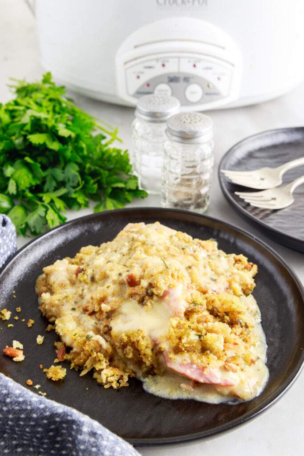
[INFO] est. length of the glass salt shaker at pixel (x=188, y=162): 93 millimeters.
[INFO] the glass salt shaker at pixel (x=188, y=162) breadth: 48 millimeters.
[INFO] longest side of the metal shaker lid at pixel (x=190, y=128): 43 millimeters.
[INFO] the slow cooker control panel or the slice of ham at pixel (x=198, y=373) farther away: The slow cooker control panel.
